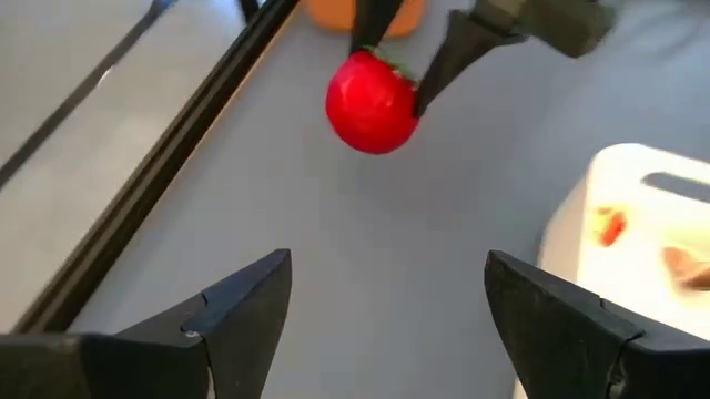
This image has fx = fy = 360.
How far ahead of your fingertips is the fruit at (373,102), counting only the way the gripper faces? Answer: 5.3 inches
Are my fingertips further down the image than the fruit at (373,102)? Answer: yes
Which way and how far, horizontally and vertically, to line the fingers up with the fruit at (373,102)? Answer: left by 0.1 inches, up by 1.5 inches
